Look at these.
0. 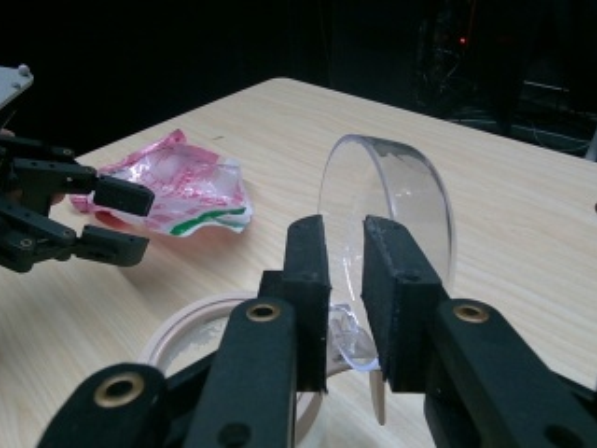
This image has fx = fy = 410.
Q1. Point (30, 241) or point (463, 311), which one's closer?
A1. That would be point (463, 311).

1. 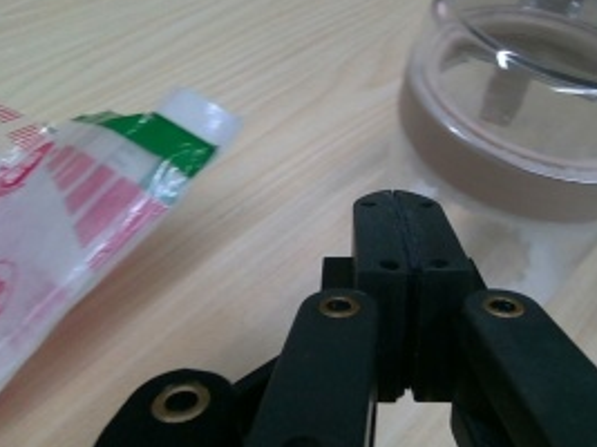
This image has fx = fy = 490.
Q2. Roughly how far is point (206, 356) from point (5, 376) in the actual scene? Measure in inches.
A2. About 2.4 in, straight-line.

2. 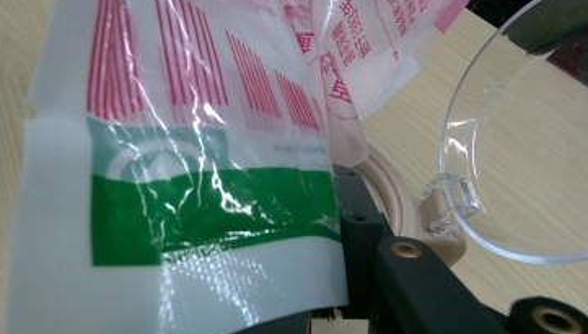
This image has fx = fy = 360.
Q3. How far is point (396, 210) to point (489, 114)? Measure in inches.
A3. 2.0 in

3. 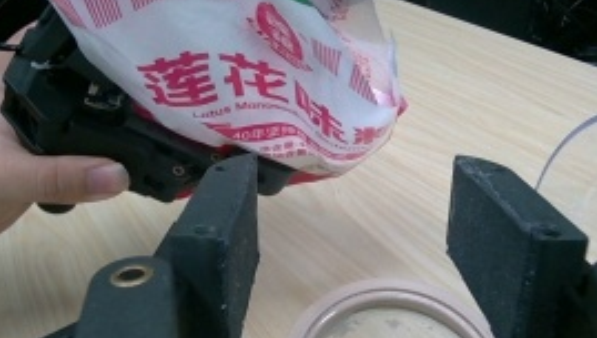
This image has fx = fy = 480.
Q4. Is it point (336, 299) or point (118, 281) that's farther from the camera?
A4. That's point (336, 299).

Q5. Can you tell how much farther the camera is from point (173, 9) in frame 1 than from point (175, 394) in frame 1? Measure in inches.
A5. The gap is 10.2 in.

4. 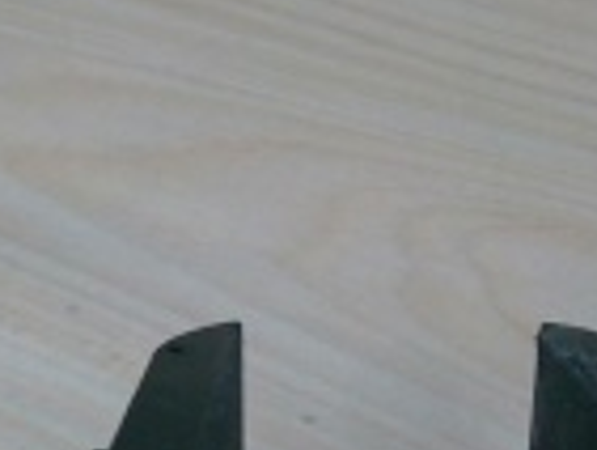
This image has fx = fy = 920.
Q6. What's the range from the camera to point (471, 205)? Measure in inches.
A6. The camera is 6.6 in from point (471, 205).

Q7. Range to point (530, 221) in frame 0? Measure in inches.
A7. Looks like 14.4 in.

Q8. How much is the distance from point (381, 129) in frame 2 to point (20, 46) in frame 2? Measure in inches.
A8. Straight line: 12.2 in.

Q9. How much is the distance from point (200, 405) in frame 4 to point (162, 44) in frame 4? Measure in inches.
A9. Best guess: 5.0 in.

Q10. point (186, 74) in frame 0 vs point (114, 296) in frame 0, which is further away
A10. Probably point (186, 74) in frame 0.

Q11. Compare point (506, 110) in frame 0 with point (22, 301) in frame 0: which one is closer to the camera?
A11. point (22, 301) in frame 0

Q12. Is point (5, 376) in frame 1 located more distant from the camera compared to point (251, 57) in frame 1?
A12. No

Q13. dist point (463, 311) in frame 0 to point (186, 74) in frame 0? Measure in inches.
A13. Around 58.5 in, point to point.

